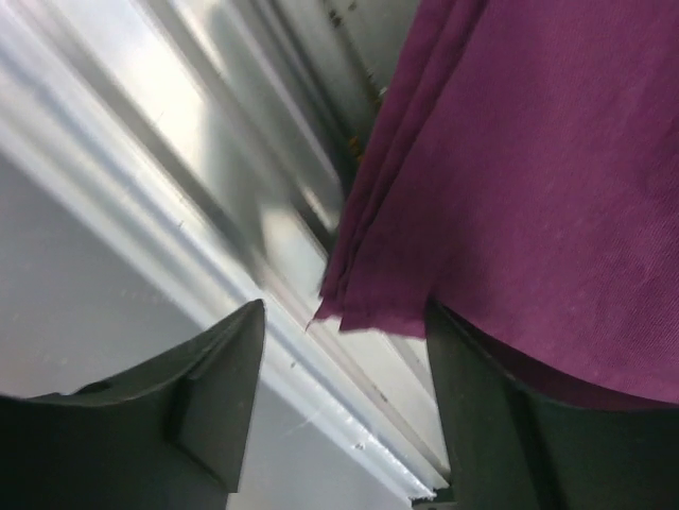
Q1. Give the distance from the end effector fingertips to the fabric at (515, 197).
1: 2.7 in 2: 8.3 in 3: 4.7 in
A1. 1

